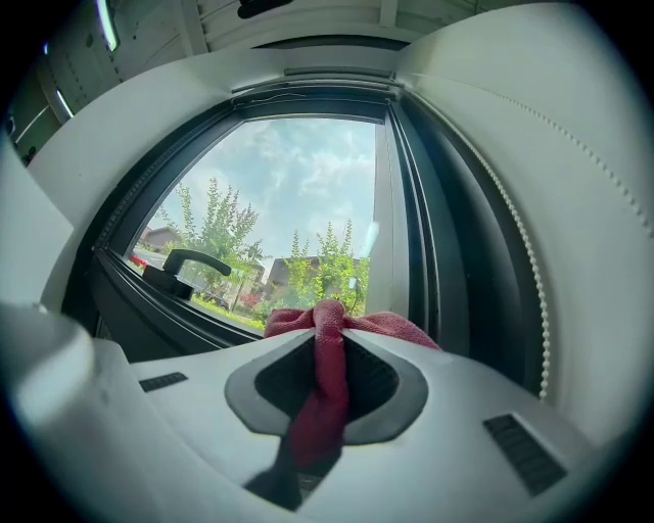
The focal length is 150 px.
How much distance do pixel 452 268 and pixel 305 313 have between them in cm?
13.0

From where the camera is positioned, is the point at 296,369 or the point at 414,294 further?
the point at 414,294

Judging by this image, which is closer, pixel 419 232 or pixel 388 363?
pixel 388 363

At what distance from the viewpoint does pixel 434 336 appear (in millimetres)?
96

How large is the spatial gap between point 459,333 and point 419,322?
3.4cm

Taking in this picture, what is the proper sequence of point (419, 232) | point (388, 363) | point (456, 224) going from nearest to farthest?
point (388, 363), point (456, 224), point (419, 232)

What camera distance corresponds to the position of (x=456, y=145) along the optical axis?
150mm

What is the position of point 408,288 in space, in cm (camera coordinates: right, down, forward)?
(7.7, 3.0, 14.1)

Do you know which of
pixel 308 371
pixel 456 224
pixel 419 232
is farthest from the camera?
pixel 419 232

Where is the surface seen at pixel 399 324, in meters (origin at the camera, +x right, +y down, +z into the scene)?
(0.051, 0.049, 0.103)

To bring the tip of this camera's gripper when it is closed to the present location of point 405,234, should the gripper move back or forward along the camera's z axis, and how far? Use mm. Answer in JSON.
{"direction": "forward", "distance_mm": 67}

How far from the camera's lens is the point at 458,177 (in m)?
0.141

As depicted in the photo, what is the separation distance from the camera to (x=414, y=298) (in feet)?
0.434

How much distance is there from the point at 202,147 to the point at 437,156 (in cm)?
71.5

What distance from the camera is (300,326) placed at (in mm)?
108

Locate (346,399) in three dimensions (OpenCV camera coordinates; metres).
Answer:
(0.011, 0.094, 0.080)

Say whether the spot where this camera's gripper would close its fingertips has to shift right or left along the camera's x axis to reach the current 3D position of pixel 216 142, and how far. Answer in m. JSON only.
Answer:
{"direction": "left", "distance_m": 0.446}

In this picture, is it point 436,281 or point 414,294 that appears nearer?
point 436,281

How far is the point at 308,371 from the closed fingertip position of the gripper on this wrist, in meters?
0.030

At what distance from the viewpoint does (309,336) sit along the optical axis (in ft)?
0.300

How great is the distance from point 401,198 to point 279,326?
22.1cm

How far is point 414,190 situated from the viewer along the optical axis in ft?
0.597

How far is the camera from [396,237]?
0.654 ft

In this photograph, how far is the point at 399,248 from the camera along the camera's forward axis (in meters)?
0.185

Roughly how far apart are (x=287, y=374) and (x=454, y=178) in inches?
9.74

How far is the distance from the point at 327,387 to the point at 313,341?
3.2 centimetres

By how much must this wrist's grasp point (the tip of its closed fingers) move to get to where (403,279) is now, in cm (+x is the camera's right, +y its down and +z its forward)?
(8.6, -3.0, 4.9)
